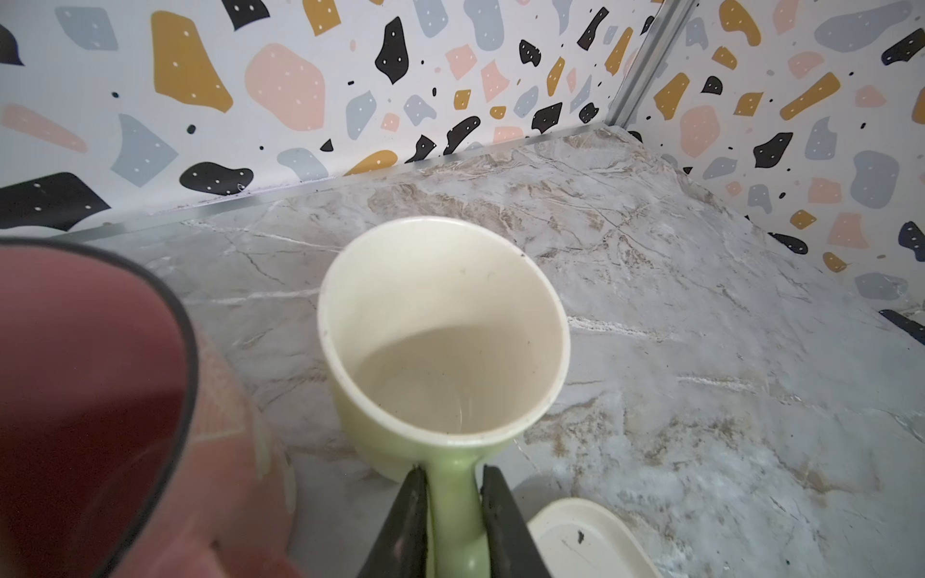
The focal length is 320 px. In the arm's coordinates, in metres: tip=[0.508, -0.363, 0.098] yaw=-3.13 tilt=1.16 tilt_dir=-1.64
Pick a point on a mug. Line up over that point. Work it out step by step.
Mug: at (126, 480)
Spot straight below the gripper: (454, 491)
Gap right in the image: about -0.125 m
Gap up in the image: about 0.013 m
Image right, in the arm's axes = (cos(yaw), sin(yaw)) = (cos(-3.13), sin(-3.13)) = (-1.000, -0.012)
Image up, in the arm's axes = (-sin(yaw), cos(yaw)) = (0.012, -1.000)
Move = gap right * image right + gap up * image up = -0.125 * (-1.000, -0.012) + 0.013 * (0.012, -1.000) = (0.125, -0.011) m
Target = tip + move = (0.508, -0.363) + (0.125, -0.011) = (0.633, -0.374) m
Distance to move = sqrt(0.125^2 + (-0.011)^2) = 0.125 m
Lined up before the move (within 0.02 m)? 0.125 >= 0.02, so no
